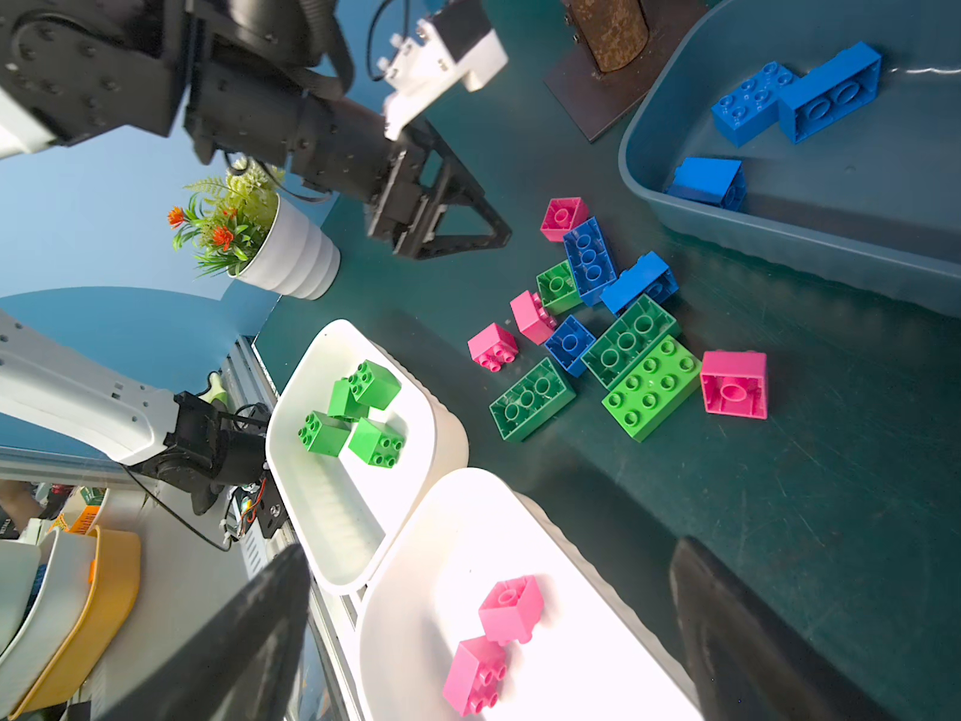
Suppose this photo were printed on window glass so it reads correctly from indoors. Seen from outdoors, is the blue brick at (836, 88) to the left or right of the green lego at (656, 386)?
Left.
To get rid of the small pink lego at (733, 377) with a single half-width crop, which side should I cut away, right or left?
Right.
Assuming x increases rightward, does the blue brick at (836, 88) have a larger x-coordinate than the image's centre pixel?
Yes.
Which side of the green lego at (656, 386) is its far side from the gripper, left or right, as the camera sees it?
Right.
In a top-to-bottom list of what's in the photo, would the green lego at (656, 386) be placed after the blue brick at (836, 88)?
Yes.
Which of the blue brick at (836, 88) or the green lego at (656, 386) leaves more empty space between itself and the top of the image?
The green lego.
